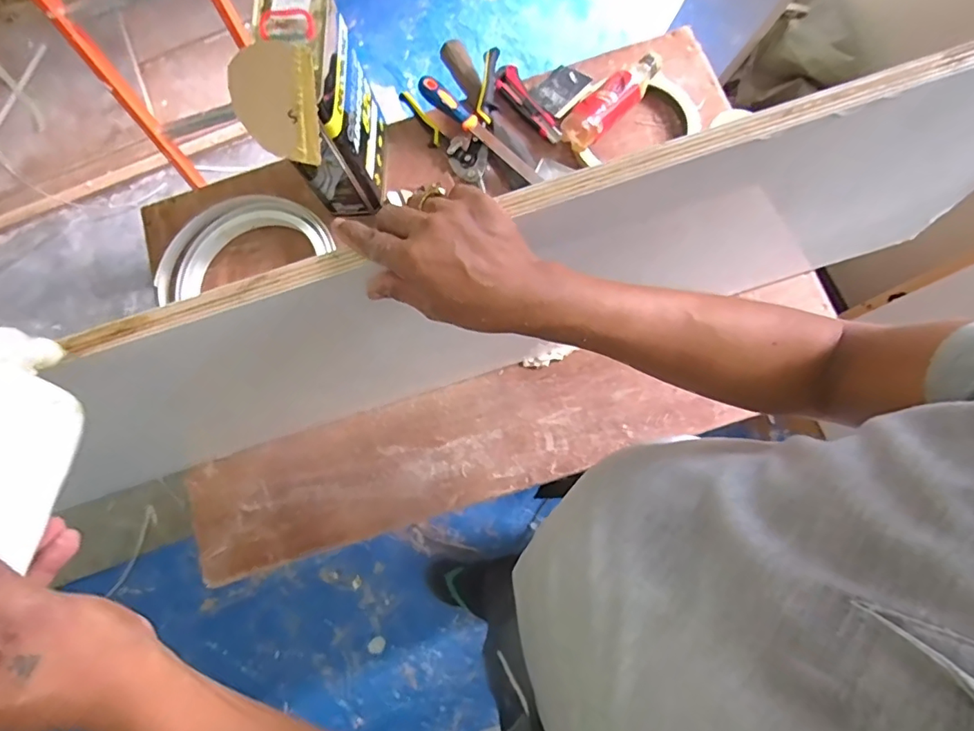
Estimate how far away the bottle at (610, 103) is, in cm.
76.3
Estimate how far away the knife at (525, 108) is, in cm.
80.0
